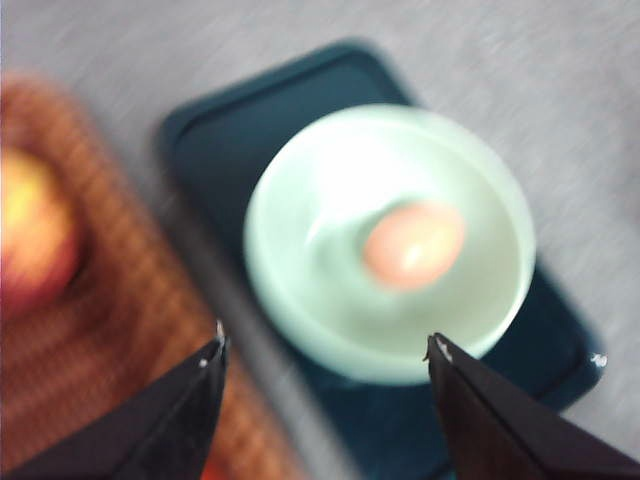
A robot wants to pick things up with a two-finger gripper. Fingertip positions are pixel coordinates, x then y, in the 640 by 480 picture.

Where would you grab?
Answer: [[340, 257], [355, 420]]

